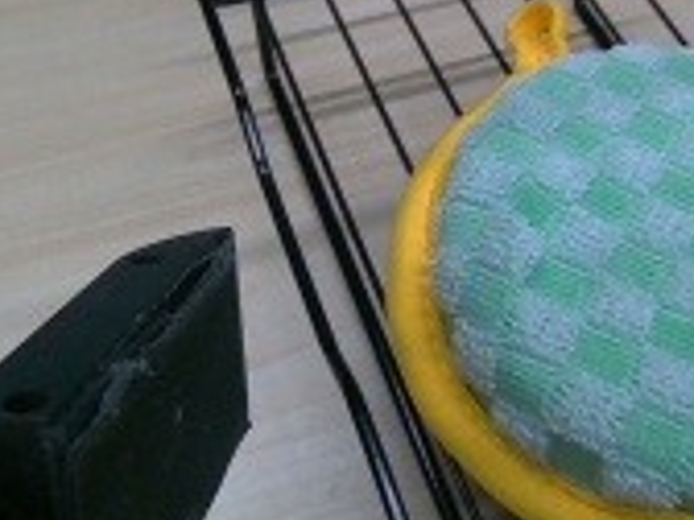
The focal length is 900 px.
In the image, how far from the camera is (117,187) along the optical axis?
0.857 ft

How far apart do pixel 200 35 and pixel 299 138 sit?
0.186 feet

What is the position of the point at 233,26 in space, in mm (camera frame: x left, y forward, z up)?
(35, 296, 75)

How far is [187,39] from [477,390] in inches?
6.93

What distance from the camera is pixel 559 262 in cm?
16.3

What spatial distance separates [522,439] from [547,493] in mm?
11

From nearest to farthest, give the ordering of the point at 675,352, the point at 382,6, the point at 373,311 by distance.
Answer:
the point at 675,352, the point at 373,311, the point at 382,6

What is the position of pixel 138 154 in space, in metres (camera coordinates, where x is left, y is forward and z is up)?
(0.057, 0.267, 0.030)

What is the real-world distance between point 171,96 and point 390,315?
0.428ft

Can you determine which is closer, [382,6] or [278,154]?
[278,154]

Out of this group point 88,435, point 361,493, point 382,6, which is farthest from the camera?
point 382,6

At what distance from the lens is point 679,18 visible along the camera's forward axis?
291 millimetres

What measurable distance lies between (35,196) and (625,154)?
163mm

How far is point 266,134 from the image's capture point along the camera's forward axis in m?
0.271

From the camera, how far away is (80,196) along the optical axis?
0.260 meters

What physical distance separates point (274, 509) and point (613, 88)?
0.119m

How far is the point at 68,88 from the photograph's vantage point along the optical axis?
28.3cm

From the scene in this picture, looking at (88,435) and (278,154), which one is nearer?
(88,435)

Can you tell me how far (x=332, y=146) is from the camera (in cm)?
26.7

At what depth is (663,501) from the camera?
14.5cm

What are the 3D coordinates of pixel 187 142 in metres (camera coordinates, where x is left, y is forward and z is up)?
(0.044, 0.269, 0.034)

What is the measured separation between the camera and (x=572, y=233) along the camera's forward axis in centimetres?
16.6

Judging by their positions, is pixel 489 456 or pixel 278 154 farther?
pixel 278 154
